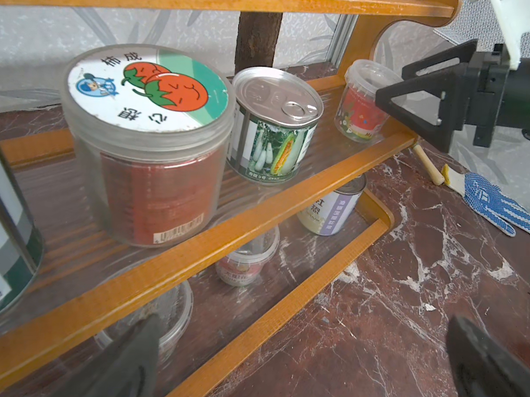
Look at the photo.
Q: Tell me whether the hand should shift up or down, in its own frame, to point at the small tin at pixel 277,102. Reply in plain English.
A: To aim directly at the small tin at pixel 277,102, the end effector must shift, in its own frame, up.
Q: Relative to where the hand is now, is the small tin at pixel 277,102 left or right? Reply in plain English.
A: With the gripper as reference, the small tin at pixel 277,102 sits to the left.
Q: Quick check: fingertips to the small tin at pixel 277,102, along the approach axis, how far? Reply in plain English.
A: Along the gripper's pointing direction, the small tin at pixel 277,102 lies ahead of the fingertips by 16.7 centimetres.
